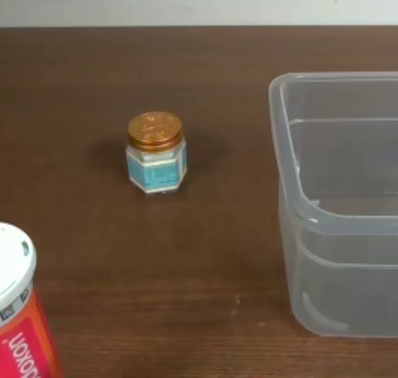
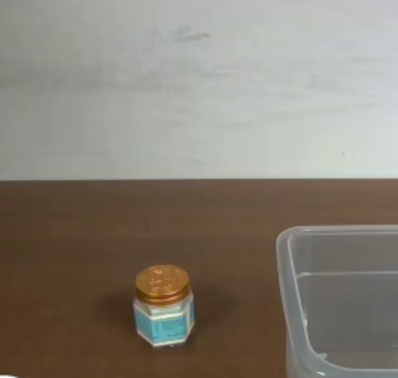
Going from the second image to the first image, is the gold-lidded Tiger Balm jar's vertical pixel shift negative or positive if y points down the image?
Negative.
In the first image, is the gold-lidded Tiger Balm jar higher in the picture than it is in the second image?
Yes.
